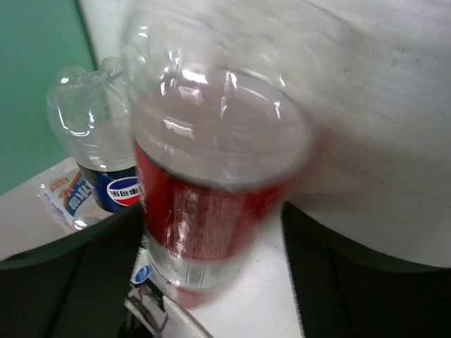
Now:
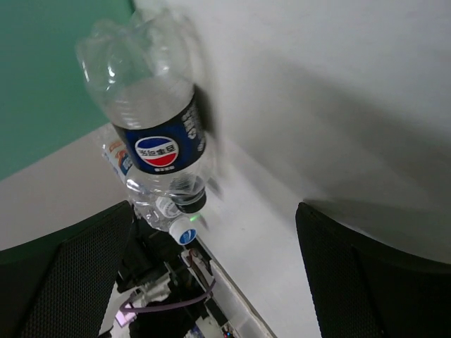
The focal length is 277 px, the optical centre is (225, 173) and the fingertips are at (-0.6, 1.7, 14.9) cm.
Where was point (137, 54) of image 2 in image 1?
[114, 100]
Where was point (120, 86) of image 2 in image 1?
[96, 131]
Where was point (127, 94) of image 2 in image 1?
[100, 138]
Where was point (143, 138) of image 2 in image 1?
[116, 179]
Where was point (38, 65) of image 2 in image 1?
out of view
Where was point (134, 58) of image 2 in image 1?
[111, 104]
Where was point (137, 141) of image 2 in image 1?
[110, 182]
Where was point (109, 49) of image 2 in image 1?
[88, 96]
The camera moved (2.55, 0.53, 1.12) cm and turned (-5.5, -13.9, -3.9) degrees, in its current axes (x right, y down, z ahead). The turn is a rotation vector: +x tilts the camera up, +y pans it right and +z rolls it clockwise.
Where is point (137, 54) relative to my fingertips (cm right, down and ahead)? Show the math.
Match in image 1: (114, 100)
Lens distortion: small
Corrected for the turn = (114, 100) rotated by (5.5, 13.9, 3.9) degrees = (190, 71)
Parallax in x = 190 - 137 = 53 px
Pixels from centre = 190 - 225 = -35 px
Depth = (focal length * move right - pixels from centre * move ahead) / parallax = (277 * 2.55 - (-35) * 1.12) / 53 = (706.35 - (-39.2)) / 53 = 745.55 / 53 = 14.1 cm
Right of the camera = (x - centre x) * depth / focal length = (137 - 225) * 14.1 / 277 = -4.5 cm
Down from the camera = (y - centre y) * depth / focal length = (54 - 173) * 14.1 / 277 = -6.1 cm
Offset = (right, down, depth) - fingertips = (-4.5, -6.1, 14.1) - (-0.6, 1.7, 14.9) = (-3.9, -7.8, -0.8) cm
If I closed now, would that point be between the fingertips? no
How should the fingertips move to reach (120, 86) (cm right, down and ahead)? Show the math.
Match in image 1: (96, 131)
Lens distortion: small
Corrected for the turn = (96, 131) rotated by (5.5, 13.9, 3.9) degrees = (173, 101)
Parallax in x = 173 - 120 = 53 px
Pixels from centre = 173 - 225 = -52 px
Depth = (focal length * move right - pixels from centre * move ahead) / parallax = (277 * 2.55 - (-52) * 1.12) / 53 = (706.35 - (-58.24)) / 53 = 764.59 / 53 = 14.4 cm
Right of the camera = (x - centre x) * depth / focal length = (120 - 225) * 14.4 / 277 = -5.5 cm
Down from the camera = (y - centre y) * depth / focal length = (86 - 173) * 14.4 / 277 = -4.5 cm
Offset = (right, down, depth) - fingertips = (-5.5, -4.5, 14.4) - (-0.6, 1.7, 14.9) = (-4.9, -6.2, -0.5) cm
If I closed now, would that point be between the fingertips? no
